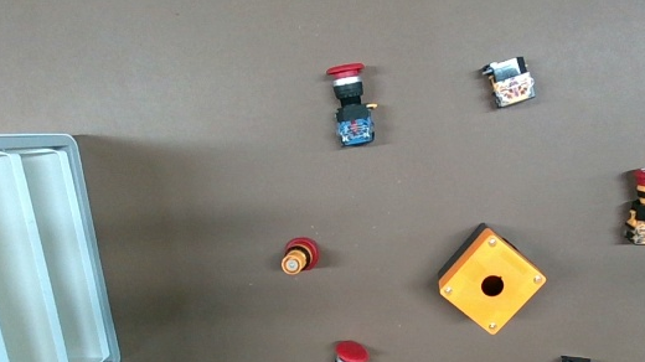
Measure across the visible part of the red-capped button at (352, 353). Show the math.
Real size ≈ 3.7 cm
Edge pixels: (336, 353), (367, 353)
Size in pixels = 367 - 336 = 31 px
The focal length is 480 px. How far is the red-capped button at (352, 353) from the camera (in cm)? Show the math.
Depth = focal length × real size / size in pixels = 480 × 3.7 / 31 = 57.3 cm
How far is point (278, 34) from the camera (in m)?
0.49
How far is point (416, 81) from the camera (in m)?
0.49
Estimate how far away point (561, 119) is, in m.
0.48
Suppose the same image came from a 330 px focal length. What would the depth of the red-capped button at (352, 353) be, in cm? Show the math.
Depth = focal length × real size / size in pixels = 330 × 3.7 / 31 = 39.4 cm
